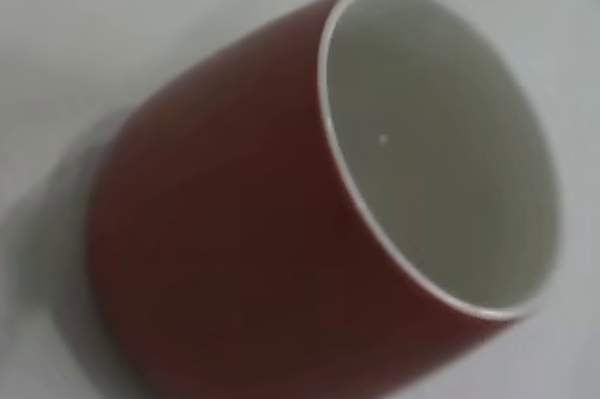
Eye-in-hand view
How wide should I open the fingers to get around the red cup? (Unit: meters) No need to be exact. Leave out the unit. 0.11
